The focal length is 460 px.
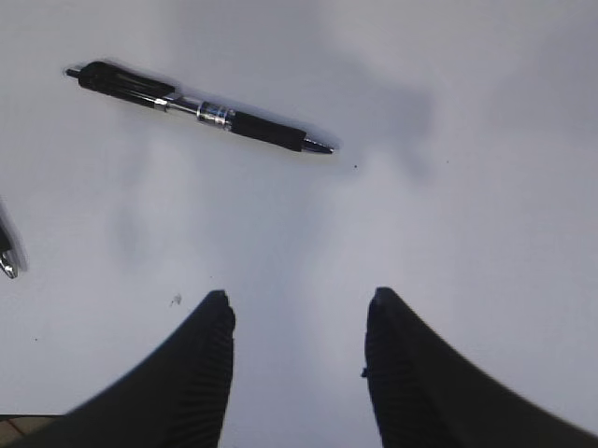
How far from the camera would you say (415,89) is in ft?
0.767

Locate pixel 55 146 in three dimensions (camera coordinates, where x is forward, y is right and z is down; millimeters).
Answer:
(260, -138, -34)

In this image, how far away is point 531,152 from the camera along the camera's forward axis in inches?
9.16

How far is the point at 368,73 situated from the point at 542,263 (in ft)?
0.440

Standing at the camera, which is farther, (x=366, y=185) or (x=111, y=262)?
(x=111, y=262)

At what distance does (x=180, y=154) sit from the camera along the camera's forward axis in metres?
0.253

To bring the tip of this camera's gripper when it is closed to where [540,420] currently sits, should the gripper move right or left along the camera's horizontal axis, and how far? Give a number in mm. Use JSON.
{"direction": "right", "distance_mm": 35}

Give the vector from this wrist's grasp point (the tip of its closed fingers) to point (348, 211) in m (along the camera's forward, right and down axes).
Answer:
(0.126, 0.027, -0.023)

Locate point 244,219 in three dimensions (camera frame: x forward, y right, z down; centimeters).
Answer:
(25.4, -3.2, 0.8)

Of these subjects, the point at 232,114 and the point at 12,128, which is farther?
the point at 12,128

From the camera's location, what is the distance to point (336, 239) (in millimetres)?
251

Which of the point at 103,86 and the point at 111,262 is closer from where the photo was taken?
the point at 103,86

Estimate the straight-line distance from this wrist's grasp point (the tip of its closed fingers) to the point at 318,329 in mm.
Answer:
147

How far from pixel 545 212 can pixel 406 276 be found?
0.253 ft

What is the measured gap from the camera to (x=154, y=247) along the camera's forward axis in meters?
0.263

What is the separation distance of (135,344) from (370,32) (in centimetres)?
22.1

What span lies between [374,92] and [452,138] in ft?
0.153

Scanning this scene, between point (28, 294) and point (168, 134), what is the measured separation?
0.132 m

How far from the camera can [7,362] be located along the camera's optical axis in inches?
11.30

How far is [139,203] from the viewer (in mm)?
260

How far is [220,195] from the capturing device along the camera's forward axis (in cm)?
25.4

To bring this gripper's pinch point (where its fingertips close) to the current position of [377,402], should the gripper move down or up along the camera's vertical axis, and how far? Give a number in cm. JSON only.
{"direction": "down", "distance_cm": 2.0}

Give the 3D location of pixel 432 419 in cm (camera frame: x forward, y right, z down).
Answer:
(6.9, 2.0, 3.2)

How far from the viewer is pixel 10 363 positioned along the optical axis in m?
0.287

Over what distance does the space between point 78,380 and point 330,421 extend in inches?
6.12
